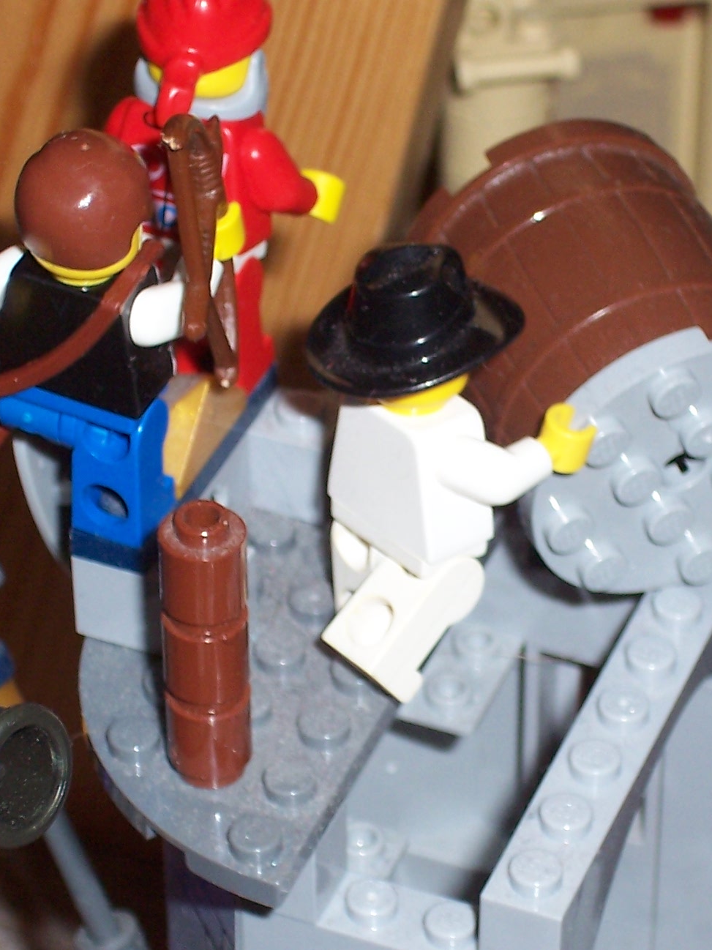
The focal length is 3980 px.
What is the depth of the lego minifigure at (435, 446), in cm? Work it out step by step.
Endpoints: (403, 245), (403, 702)
Real span ≈ 4.3 cm
Span in pixels = 702 − 245 = 457 px
Distance from the camera = focal length × real span ÷ span in pixels = 3980 × 4.3 ÷ 457 = 37.4 cm
